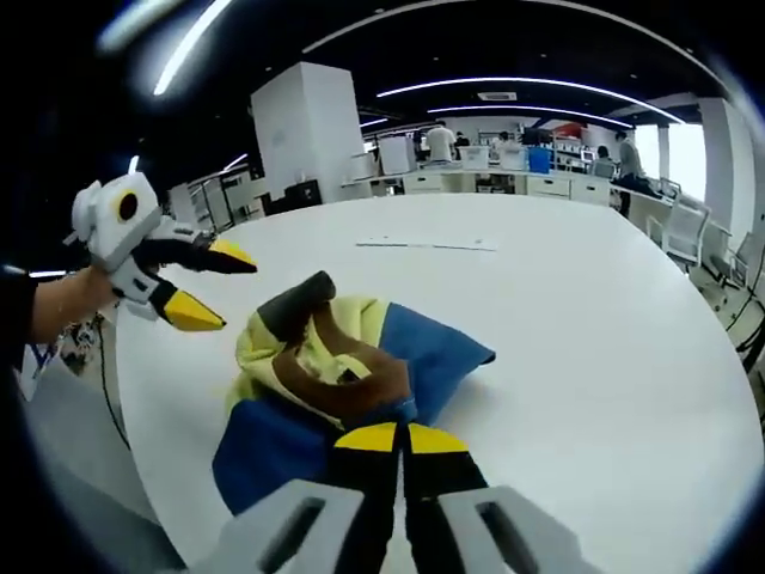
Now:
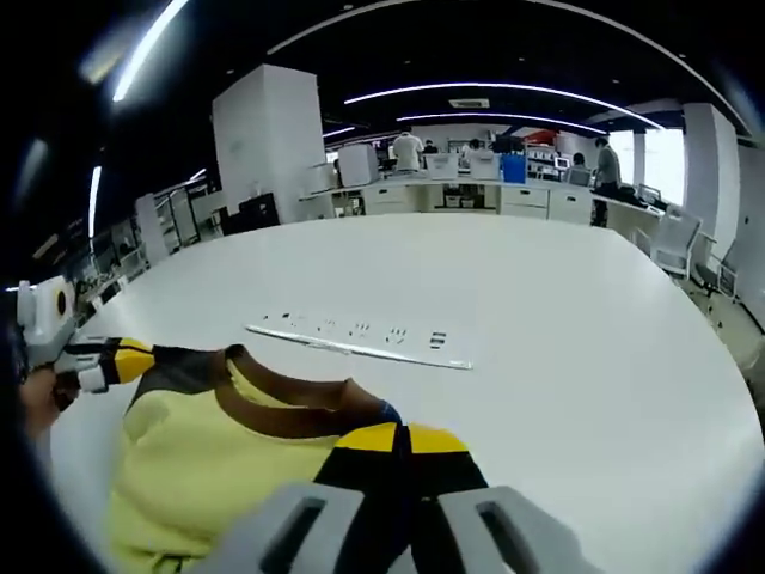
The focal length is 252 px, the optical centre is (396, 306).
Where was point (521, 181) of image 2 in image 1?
[545, 171]
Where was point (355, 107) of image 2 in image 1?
[388, 99]
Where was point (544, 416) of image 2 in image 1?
[531, 265]
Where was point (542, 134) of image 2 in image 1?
[569, 127]
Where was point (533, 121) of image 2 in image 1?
[560, 114]
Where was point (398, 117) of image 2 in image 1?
[430, 109]
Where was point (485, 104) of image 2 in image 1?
[513, 97]
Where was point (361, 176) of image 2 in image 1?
[400, 165]
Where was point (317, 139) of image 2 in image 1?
[355, 130]
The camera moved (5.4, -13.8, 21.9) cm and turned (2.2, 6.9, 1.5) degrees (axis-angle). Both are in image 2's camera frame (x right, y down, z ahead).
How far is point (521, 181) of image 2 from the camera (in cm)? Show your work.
In image 1: (545, 171)
Lens distortion: too large to triangulate
Depth ≈ 170.0 cm
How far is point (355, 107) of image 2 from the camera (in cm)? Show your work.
In image 1: (388, 99)
Lens distortion: too large to triangulate
Depth ≈ 423.8 cm
